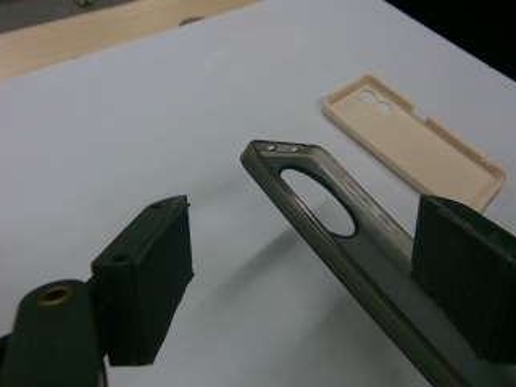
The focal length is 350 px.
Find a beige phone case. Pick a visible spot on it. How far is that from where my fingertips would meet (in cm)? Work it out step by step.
Where the fingertips would meet: at (305, 217), depth ≈ 11.4 cm
Beige phone case: at (418, 137), depth ≈ 32.9 cm
Ahead = object depth − fingertip depth = 32.9 − 11.4 = 21.5 cm
Right of the fingertips ≈ 12.5 cm
Down from the fingertips ≈ -6.0 cm
Total distance = √(ahead² + right² + down²) = √(21.5² + 12.5² + (-6.0)²) = 25.6 cm
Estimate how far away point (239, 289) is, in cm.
22.6
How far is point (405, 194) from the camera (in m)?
0.294
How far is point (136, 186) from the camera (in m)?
0.256
